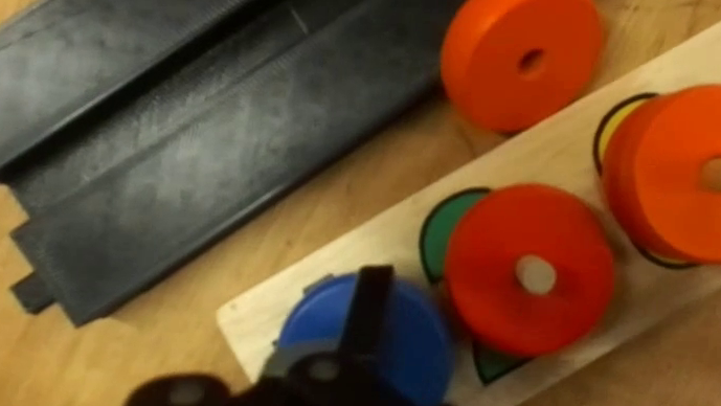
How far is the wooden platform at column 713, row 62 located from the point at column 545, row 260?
62 millimetres

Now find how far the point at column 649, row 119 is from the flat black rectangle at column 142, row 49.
107 millimetres

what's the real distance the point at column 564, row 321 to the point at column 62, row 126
113 millimetres

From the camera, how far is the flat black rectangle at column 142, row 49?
170 millimetres

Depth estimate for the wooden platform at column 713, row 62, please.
164 millimetres

